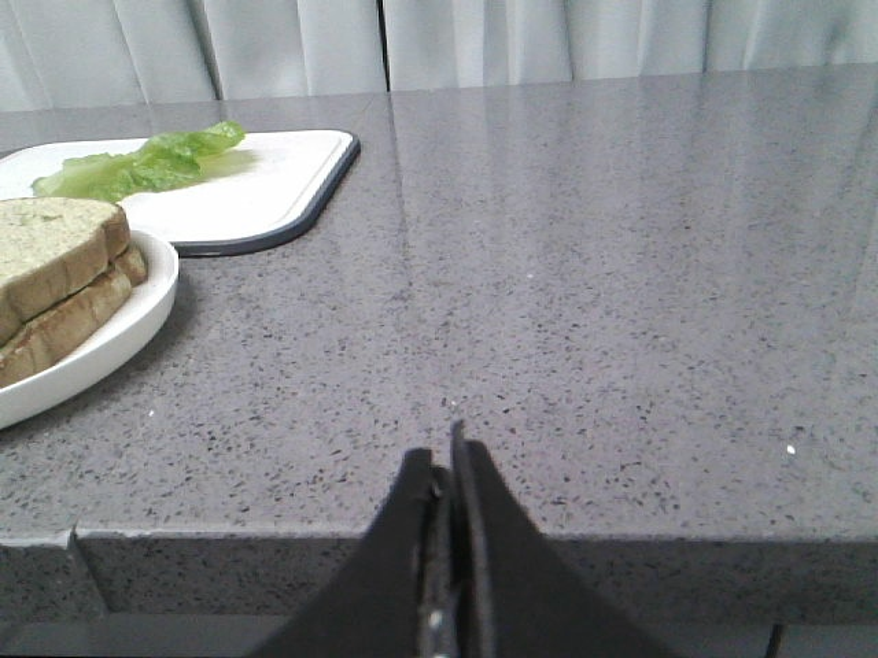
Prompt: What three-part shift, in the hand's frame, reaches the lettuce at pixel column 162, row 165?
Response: left: 0.198m, up: 0.000m and forward: 0.387m

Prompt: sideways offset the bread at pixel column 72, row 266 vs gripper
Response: left: 0.162m

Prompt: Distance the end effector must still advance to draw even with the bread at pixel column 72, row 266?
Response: about 0.186m

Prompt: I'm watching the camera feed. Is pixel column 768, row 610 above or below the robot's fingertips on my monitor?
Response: below

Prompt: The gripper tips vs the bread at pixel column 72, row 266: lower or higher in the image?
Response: lower

